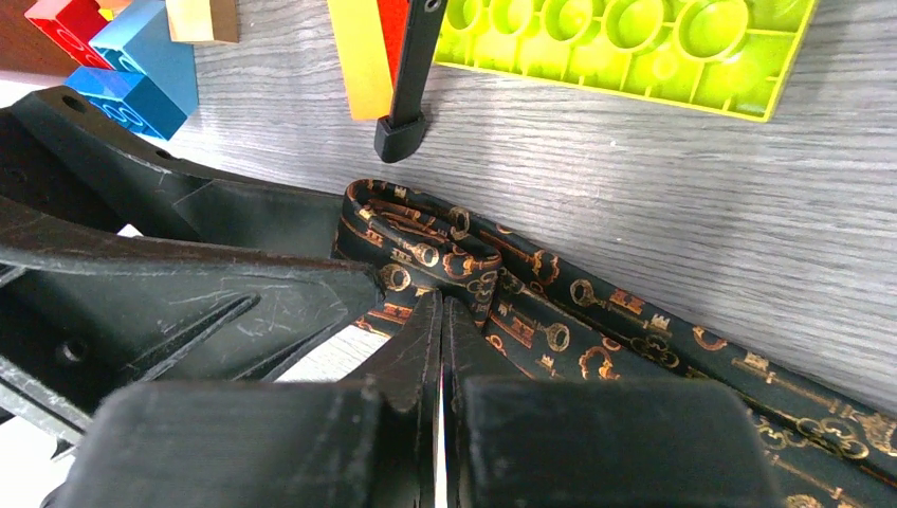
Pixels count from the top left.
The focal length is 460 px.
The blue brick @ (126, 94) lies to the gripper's left.
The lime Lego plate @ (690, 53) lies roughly 96mm from the fingertips.
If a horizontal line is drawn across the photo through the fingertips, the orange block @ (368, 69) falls above it.
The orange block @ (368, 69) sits 83mm from the gripper's fingertips.
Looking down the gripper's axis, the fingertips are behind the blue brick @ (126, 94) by 132mm.
